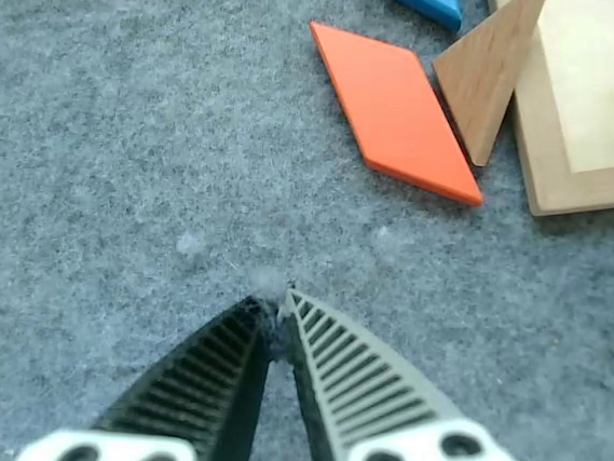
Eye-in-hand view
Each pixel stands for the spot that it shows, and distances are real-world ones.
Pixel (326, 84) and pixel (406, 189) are 4.4cm apart.
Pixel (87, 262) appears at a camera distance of 16.4cm.
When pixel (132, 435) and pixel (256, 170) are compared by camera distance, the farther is pixel (256, 170).
